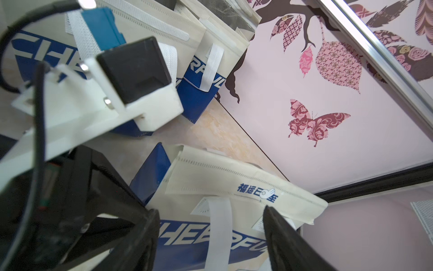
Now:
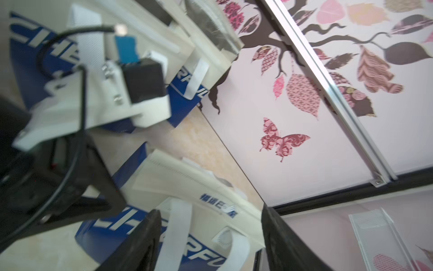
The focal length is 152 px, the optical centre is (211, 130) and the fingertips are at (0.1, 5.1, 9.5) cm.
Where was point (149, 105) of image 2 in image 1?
[151, 101]
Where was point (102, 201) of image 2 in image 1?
[127, 222]
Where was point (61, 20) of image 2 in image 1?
[59, 27]
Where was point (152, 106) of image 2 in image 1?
[156, 101]
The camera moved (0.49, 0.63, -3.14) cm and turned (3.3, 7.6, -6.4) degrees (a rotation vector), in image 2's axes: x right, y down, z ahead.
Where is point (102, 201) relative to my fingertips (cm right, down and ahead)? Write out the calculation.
In image 1: (127, 222)
Lens distortion: small
With the camera's turn undone = (127, 222) rotated by (-3.3, -7.6, 6.4) degrees = (82, 231)
Shift in y = 231 - 201 = 30 px
Pixels from centre = 231 - 130 = 101 px
Depth = (focal length × move down - pixels from centre × move ahead) / shift = (152 × 0.63 - 101 × (-3.14)) / 30 = (95.76 - (-317.14)) / 30 = 412.9 / 30 = 13.8 cm
Right of the camera ≈ -9.8 cm
Down from the camera ≈ 6.0 cm
From the fingertips = (right, down, depth) - fingertips = (-9.8, 6.0, 13.8) - (0.1, 5.1, 9.5) = (-9.9, 0.9, 4.3) cm
Between the fingers? no
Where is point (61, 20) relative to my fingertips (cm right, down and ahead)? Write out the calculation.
In image 1: (59, 27)
Lens distortion: small
With the camera's turn undone = (59, 27) rotated by (-3.3, -7.6, 6.4) degrees = (35, 6)
Shift in x = 35 - 61 = -26 px
Pixels from centre = 35 - 211 = -176 px
Depth = (focal length × move right - pixels from centre × move ahead) / shift = (152 × 0.49 - (-176) × (-3.14)) / (-26) = (74.48 - 552.64) / (-26) = -478.16 / (-26) = 18.4 cm
Right of the camera ≈ -18.3 cm
Down from the camera ≈ -12.4 cm
From the fingertips = (right, down, depth) - fingertips = (-18.3, -12.4, 18.4) - (0.1, 5.1, 9.5) = (-18.4, -17.5, 8.9) cm
Between the fingers? no
